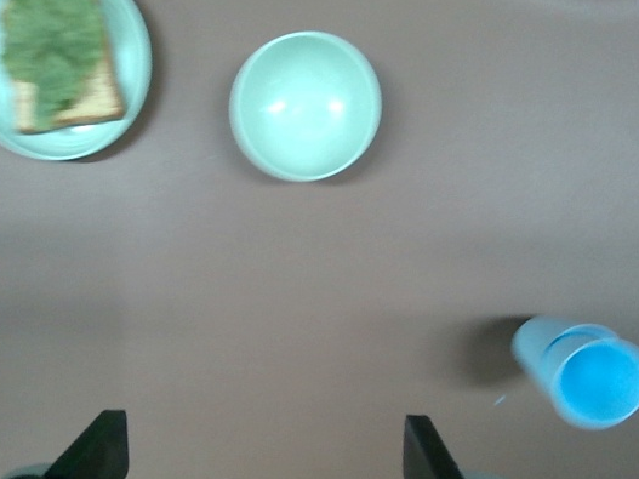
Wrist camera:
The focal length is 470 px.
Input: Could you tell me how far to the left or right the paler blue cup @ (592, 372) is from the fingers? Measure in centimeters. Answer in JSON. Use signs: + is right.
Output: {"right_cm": 28.9}
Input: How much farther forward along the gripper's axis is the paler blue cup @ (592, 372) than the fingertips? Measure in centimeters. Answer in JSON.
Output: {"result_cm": 27.1}
